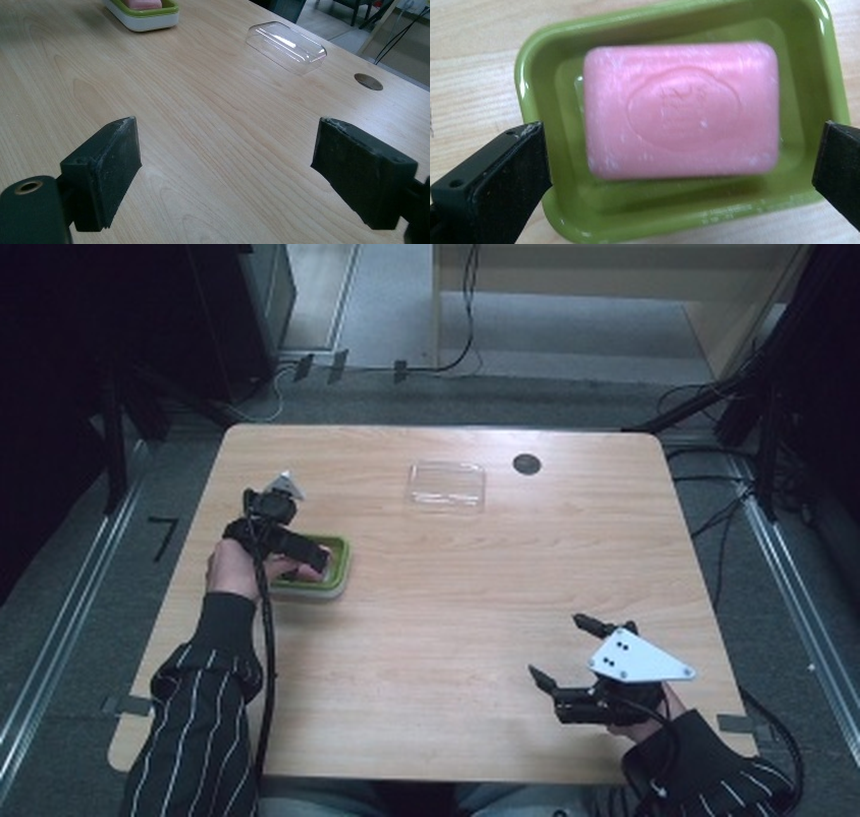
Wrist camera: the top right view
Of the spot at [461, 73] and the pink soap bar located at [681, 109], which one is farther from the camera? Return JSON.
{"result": "spot at [461, 73]"}
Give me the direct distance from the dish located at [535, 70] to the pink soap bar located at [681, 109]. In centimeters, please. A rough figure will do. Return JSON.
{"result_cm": 6}
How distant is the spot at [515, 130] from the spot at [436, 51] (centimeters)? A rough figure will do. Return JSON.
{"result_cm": 11}
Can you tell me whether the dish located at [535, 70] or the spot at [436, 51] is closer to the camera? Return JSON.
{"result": "dish located at [535, 70]"}
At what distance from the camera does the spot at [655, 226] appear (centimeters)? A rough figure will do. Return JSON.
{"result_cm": 11}
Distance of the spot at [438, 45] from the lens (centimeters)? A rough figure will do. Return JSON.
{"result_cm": 15}
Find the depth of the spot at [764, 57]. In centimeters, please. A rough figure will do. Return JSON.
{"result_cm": 10}
